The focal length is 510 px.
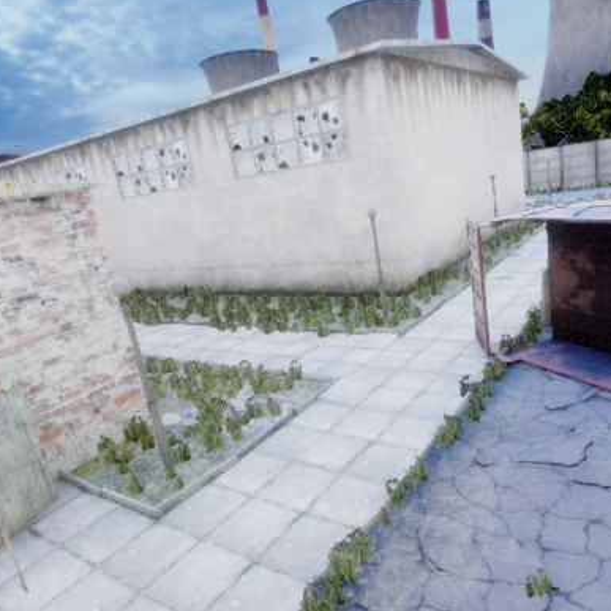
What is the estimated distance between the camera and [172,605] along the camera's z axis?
604cm

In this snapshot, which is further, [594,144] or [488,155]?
[594,144]

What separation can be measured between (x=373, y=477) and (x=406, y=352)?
5.19m

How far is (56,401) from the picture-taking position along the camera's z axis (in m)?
9.57

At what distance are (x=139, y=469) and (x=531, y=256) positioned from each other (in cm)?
1724

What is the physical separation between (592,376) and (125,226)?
23.1m

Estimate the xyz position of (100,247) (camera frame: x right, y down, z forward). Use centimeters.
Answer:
(-397, -114, 1018)

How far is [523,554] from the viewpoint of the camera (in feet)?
18.4

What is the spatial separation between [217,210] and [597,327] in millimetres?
16082

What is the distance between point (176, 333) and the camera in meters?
18.2

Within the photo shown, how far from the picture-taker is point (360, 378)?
11447mm

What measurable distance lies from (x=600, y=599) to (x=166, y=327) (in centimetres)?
1679

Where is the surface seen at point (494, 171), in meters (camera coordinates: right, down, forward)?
(9.62, -6.80, 24.98)

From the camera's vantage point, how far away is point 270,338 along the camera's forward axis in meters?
15.7

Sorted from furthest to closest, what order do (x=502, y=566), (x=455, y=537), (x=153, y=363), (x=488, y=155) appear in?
(x=488, y=155), (x=153, y=363), (x=455, y=537), (x=502, y=566)

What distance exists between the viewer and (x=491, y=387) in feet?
30.6

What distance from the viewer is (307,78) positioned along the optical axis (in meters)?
17.4

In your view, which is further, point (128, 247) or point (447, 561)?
point (128, 247)

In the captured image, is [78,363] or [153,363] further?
[153,363]

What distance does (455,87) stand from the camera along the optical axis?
2081 centimetres

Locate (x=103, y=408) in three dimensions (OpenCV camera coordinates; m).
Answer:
(-3.95, 2.02, 10.27)

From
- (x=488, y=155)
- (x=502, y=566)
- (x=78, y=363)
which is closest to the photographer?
(x=502, y=566)

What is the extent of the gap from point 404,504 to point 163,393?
24.1 ft
